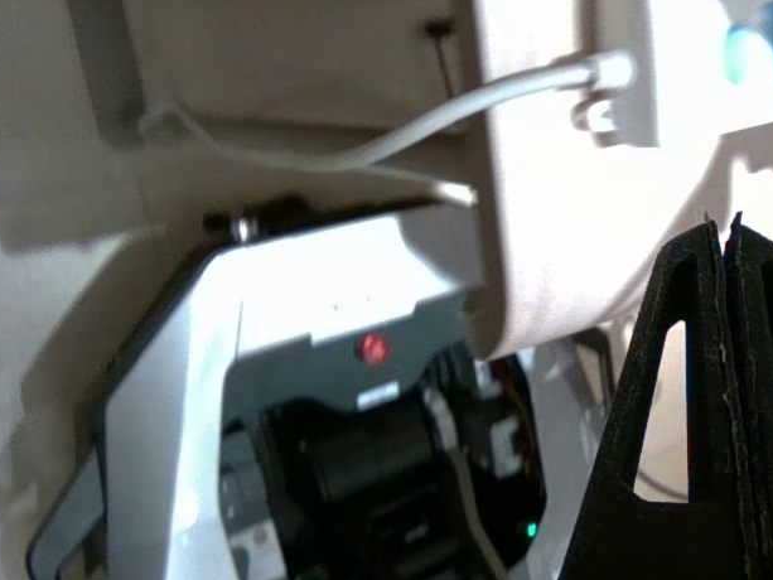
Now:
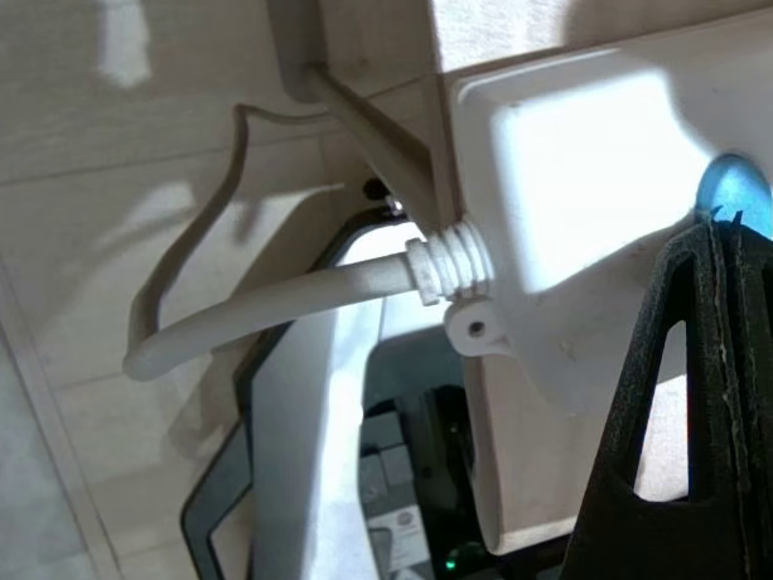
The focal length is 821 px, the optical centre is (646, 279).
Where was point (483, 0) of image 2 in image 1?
[498, 15]
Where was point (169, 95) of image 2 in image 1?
out of view
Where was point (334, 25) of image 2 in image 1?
[151, 73]
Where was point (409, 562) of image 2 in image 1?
out of view
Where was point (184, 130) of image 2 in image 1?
out of view
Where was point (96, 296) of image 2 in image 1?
out of view
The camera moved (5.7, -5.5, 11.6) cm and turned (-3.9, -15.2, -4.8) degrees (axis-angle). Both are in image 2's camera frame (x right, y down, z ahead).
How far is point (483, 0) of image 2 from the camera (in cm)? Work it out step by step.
Same point in image 1: (498, 15)
Lens distortion: small
With the camera's turn undone = (498, 15) rotated by (3.9, 15.2, 4.8) degrees = (742, -48)
Disparity in x = 742 - 483 = 259 px
Pixels from centre = 742 - 646 = 96 px
Depth = (focal length * move right - pixels from centre * move ahead) / disparity = (821 * 5.7 - 96 * 11.6) / 259 = (4679.7 - 1113.6) / 259 = 3566.1 / 259 = 13.8 cm
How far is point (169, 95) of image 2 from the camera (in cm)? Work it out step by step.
Same point in image 1: out of view, so can't triangulate
Depth ≈ 78.5 cm
